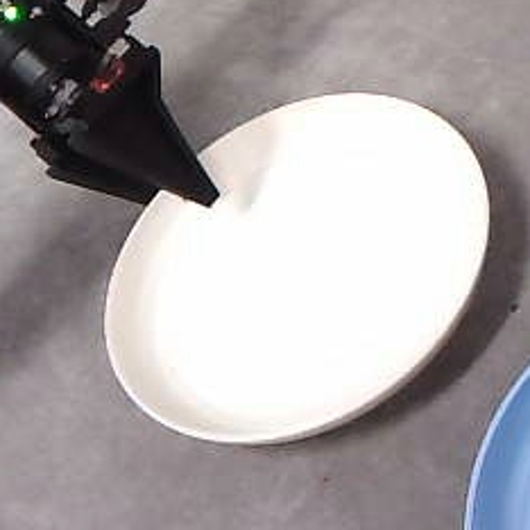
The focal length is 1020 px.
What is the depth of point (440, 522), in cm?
39.7
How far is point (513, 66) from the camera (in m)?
0.533
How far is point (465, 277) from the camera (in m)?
0.440
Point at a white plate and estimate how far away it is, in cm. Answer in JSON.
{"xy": [272, 311], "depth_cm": 48.8}
